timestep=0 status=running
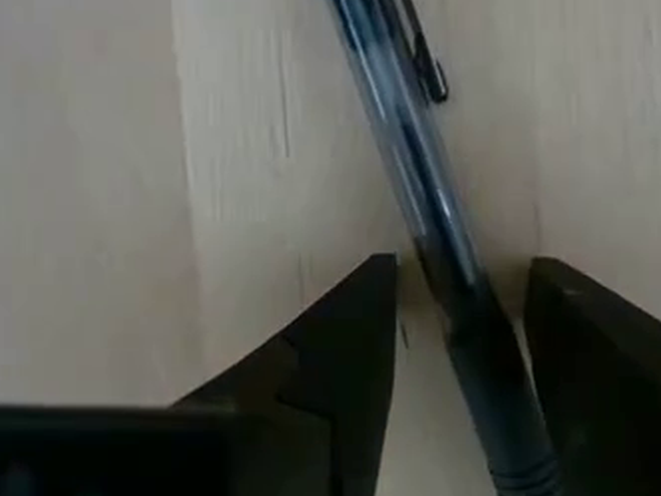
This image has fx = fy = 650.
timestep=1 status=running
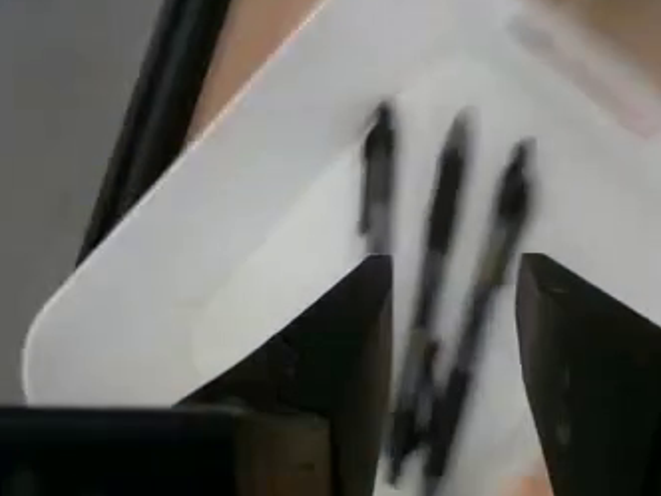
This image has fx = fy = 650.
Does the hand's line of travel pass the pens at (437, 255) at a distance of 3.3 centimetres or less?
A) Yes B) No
B
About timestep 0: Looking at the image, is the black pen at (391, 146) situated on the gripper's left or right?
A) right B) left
B
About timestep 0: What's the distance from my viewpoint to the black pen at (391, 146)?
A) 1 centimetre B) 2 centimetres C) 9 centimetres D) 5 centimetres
C
